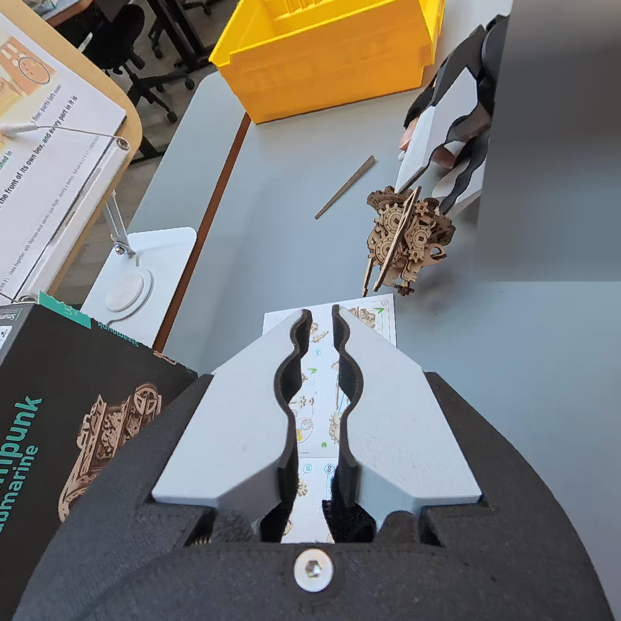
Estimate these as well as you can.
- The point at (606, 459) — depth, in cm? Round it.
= 20
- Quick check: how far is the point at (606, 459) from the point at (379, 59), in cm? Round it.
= 49
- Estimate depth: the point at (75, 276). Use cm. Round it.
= 200
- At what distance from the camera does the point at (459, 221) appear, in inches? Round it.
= 13
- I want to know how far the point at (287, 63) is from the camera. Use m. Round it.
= 0.47
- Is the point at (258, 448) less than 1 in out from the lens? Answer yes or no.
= no
